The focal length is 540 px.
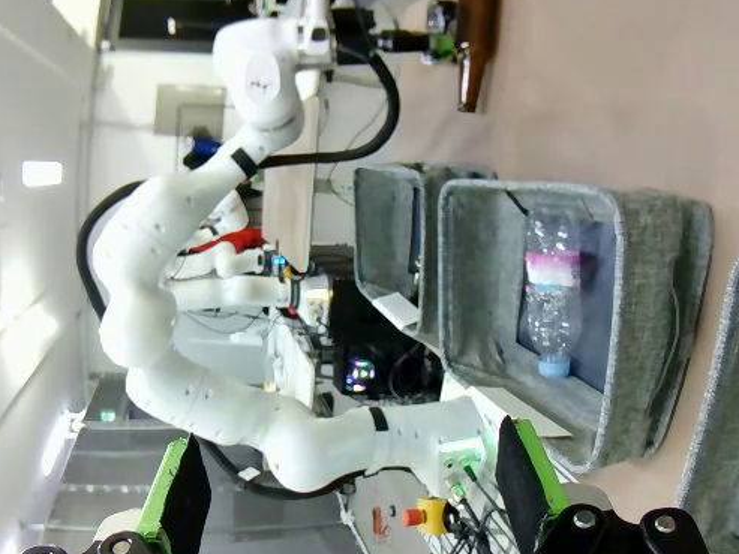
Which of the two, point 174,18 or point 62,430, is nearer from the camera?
point 62,430

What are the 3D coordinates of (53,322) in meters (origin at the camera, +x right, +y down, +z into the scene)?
(-2.598, 0.345, 3.944)

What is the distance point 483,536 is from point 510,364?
1.441 ft

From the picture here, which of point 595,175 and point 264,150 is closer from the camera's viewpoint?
point 595,175

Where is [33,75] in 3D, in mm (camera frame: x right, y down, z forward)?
(-2399, -1520, 3238)

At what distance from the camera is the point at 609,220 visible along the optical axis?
47.8 centimetres

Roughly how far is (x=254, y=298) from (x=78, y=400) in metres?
3.91

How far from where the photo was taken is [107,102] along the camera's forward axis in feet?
16.36

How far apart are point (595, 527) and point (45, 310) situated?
4.55 m

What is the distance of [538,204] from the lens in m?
0.57

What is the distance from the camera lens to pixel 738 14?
32.2 centimetres

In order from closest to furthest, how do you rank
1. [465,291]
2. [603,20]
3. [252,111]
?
[603,20], [465,291], [252,111]

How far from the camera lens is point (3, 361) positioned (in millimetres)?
2842

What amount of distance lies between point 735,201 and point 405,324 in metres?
0.49

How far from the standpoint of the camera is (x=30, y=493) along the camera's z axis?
3107 millimetres

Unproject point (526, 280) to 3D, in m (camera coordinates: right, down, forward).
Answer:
(0.183, 0.003, 0.616)

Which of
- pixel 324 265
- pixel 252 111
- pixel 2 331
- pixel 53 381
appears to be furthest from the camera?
pixel 53 381

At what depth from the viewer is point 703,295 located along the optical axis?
37.9 centimetres

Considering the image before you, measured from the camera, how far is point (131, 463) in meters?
4.11

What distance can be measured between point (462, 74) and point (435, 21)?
0.14 meters

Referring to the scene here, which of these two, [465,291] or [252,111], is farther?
[252,111]

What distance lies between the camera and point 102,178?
505.8cm

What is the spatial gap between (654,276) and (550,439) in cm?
18.2
